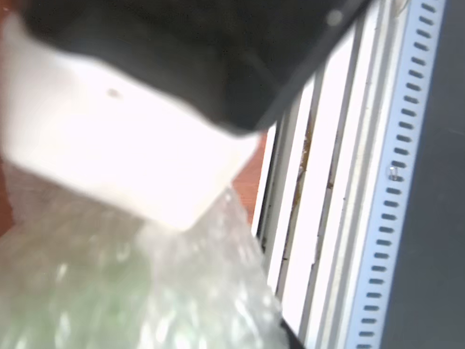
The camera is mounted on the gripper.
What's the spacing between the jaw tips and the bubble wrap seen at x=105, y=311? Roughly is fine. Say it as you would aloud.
five centimetres
